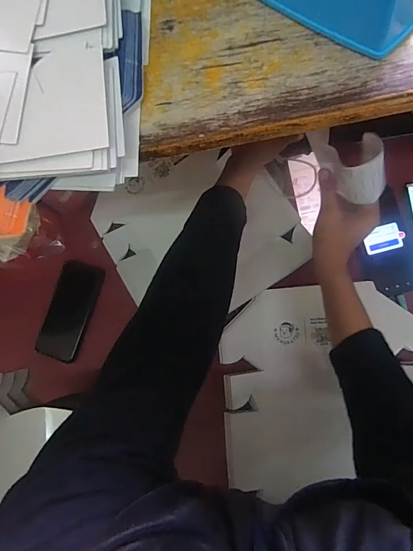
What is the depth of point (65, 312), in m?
0.621
